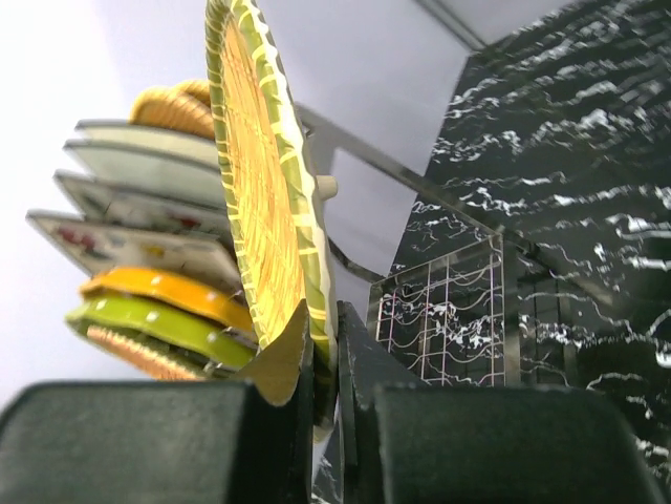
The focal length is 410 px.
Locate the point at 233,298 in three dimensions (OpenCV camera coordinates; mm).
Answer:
(-87, 36, 343)

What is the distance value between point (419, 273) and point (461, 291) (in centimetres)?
11.8

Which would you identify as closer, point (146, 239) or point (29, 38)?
point (146, 239)

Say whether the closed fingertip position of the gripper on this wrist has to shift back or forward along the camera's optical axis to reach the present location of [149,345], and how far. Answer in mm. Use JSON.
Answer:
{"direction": "forward", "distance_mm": 163}

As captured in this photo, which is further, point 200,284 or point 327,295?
point 200,284

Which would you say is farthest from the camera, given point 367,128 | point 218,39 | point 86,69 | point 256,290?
point 367,128

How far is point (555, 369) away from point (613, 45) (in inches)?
18.84

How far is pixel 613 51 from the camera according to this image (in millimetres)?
590

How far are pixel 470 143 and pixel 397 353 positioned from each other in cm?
42.5

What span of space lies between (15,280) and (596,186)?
80.5cm

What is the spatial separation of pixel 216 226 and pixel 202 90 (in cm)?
15.0

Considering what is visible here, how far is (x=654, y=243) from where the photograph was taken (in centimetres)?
44.9

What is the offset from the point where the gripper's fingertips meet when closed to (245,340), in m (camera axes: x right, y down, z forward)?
(-0.075, 0.052, 0.195)

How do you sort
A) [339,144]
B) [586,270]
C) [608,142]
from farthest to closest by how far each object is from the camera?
[608,142], [586,270], [339,144]

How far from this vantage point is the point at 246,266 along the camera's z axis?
25.1 centimetres

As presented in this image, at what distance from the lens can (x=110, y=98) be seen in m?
0.61

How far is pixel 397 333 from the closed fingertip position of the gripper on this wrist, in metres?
0.63

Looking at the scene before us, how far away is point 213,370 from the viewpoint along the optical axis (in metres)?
0.32

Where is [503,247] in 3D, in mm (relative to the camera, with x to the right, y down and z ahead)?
(217, -11, 531)

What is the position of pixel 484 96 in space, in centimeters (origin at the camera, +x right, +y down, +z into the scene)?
(29.5, -31.8, 80.9)

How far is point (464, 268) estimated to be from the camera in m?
0.68

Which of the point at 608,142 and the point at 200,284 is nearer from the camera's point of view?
the point at 200,284

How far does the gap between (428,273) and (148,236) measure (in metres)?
0.53

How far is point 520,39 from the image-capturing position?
782 mm

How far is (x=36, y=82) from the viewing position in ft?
1.88

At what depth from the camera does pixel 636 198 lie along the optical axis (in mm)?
484

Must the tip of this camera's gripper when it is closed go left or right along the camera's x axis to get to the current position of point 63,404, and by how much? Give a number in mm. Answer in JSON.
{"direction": "left", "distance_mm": 20}
